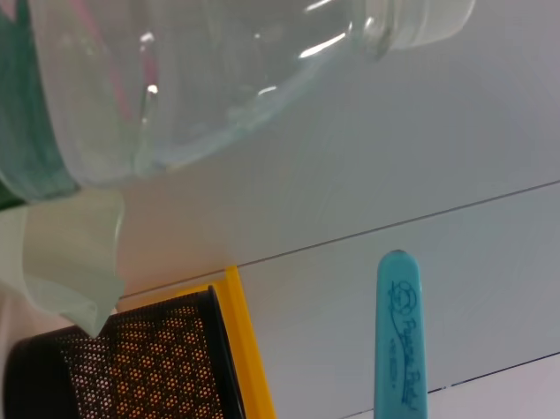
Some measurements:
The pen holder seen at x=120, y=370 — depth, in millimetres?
~258 mm
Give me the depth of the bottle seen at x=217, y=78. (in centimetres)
~39.4 cm
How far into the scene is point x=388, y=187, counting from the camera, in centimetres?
~51.1 cm
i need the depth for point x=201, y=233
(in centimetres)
~49.1 cm
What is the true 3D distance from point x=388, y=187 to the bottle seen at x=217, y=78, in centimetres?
~20.3 cm
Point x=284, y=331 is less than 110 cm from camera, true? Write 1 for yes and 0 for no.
1
